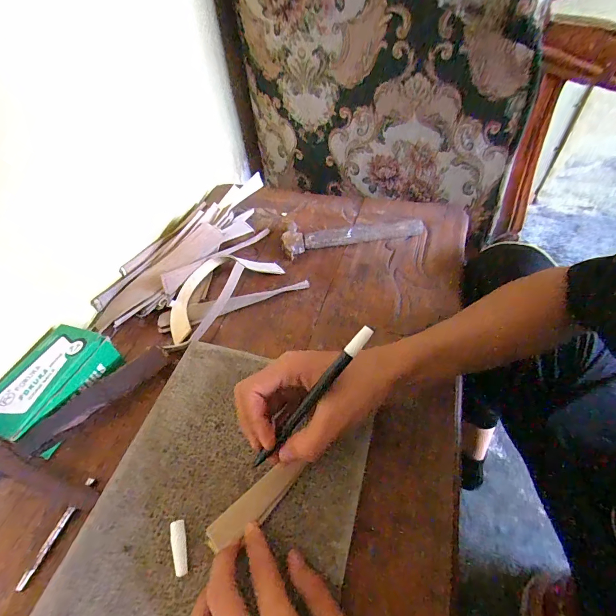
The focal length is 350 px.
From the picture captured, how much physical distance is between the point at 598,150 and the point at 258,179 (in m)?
1.172

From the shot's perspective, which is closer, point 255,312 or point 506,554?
point 255,312

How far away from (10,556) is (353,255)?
48.8 cm

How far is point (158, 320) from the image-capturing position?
0.454 metres

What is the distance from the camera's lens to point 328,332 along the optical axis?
438 millimetres

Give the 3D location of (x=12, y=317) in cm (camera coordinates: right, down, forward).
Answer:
(-54.0, 1.8, 64.8)

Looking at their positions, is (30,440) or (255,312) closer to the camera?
(30,440)

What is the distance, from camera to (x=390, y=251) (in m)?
0.526

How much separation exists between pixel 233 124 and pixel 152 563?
2.372 ft

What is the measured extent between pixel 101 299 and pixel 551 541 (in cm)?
82.4

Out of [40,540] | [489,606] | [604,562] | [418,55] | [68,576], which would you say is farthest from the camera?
[489,606]

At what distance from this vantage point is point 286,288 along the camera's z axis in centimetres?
48.1

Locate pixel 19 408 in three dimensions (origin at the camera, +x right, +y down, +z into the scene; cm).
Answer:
(-27.4, 9.6, 33.6)

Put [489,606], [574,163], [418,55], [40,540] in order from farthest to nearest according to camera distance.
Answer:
[574,163], [489,606], [418,55], [40,540]

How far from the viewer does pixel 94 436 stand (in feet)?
1.140

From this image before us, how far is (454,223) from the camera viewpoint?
1.882 ft

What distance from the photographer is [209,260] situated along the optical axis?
19.31 inches

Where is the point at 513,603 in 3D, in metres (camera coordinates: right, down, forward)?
(0.327, 0.471, 0.566)

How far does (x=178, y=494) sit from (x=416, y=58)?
596mm

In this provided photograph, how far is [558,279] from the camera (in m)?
0.353

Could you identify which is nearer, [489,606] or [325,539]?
[325,539]

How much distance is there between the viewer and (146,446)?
13.17 inches

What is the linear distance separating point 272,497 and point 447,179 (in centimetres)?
52.8
